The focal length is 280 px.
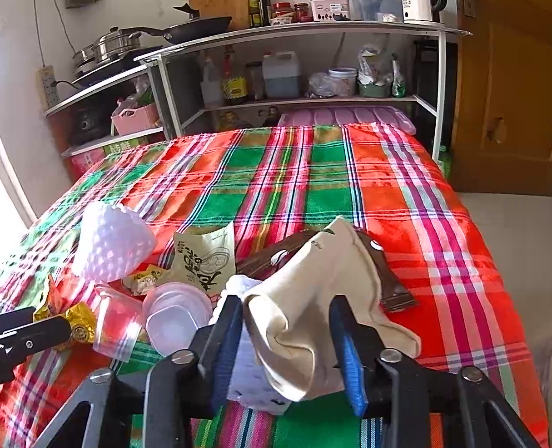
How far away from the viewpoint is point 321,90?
1.06 m

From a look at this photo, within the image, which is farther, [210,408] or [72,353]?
[72,353]

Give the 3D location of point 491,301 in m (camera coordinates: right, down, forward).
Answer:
(0.144, 0.050, 0.141)

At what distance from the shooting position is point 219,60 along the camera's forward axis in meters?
1.07

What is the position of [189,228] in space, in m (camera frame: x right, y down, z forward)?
(-0.080, 0.004, 0.249)

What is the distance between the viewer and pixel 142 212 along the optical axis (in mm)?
289

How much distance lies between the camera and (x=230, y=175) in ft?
1.07

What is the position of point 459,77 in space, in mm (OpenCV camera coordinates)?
(699, -575, 797)

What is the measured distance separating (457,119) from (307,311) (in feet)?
3.80

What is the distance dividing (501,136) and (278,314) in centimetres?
130.8

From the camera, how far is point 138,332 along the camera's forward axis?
0.16 m

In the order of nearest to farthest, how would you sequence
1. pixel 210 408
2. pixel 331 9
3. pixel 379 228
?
1. pixel 210 408
2. pixel 379 228
3. pixel 331 9

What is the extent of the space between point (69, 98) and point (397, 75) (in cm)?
141.2

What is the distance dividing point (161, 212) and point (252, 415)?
22.7 centimetres

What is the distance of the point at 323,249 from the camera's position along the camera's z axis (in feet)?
0.42

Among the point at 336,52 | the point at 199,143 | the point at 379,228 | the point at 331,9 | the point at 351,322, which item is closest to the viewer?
the point at 351,322

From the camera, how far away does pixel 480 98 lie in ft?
2.67

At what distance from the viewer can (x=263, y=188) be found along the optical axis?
0.29 meters

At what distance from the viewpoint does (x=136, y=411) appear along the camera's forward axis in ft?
0.20

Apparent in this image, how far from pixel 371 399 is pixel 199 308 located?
107 millimetres

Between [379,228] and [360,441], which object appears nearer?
[360,441]

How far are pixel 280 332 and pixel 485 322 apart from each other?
5.27 inches

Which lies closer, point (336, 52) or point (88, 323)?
point (88, 323)
